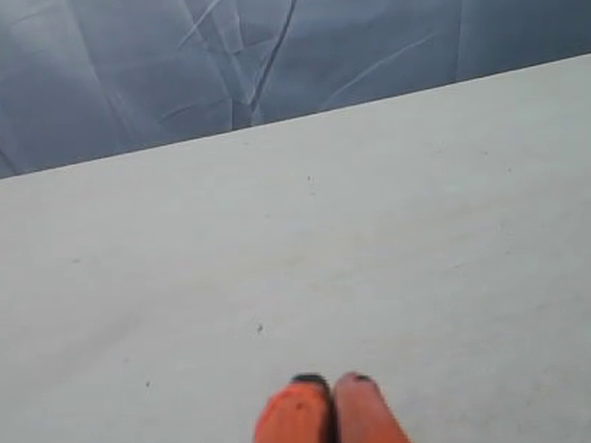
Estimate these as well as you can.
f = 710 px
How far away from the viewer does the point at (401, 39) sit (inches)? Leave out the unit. 31.7
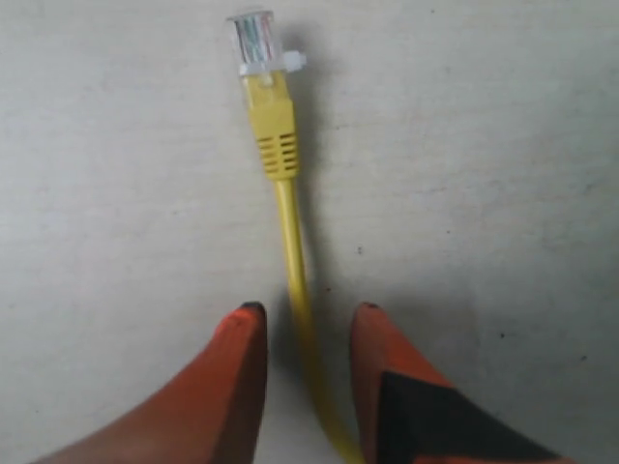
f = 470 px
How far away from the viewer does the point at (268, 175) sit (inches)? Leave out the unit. 4.4
